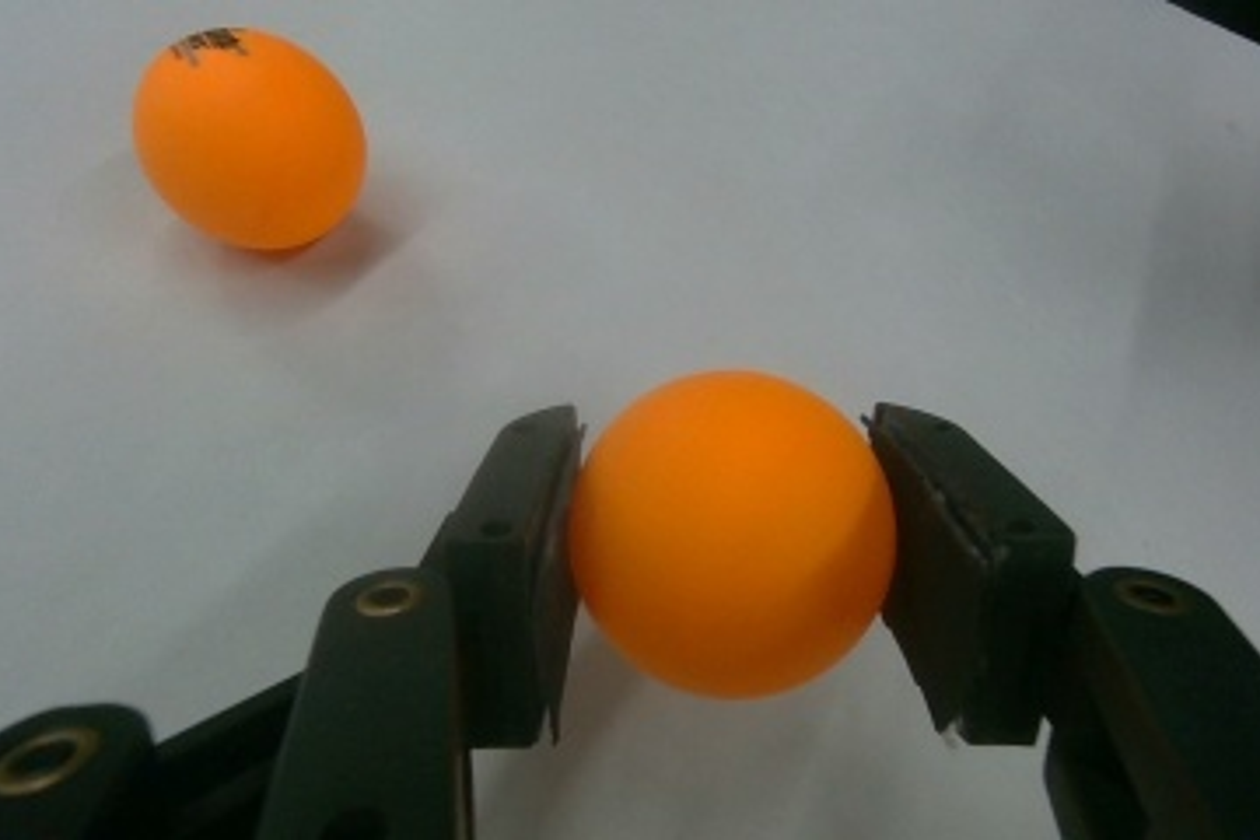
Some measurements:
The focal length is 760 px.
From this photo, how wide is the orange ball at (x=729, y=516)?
Roughly 0.033m.

